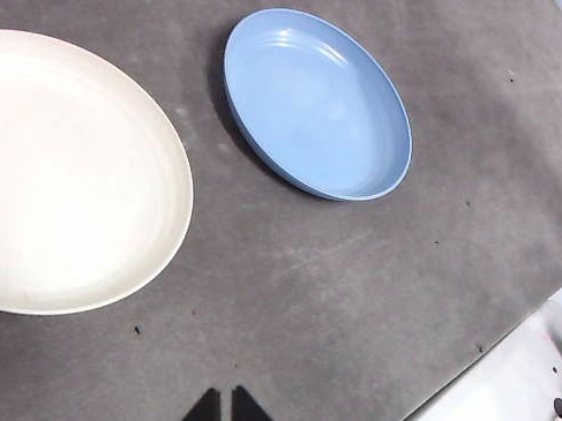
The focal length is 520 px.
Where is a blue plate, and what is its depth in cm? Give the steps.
Pixel: (316, 106)
Opposite edges: (236, 26), (395, 185)
Apparent size = √((395 - 236)² + (185 - 26)²) = 225 px
True size ≈ 20.2 cm
Depth = focal length · true size / apparent size = 520 · 20.2 / 225 = 46.7 cm
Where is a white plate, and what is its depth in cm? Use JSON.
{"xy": [19, 172], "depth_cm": 34.3}
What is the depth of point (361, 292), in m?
0.446
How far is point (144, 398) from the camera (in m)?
0.331
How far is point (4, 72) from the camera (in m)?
0.359
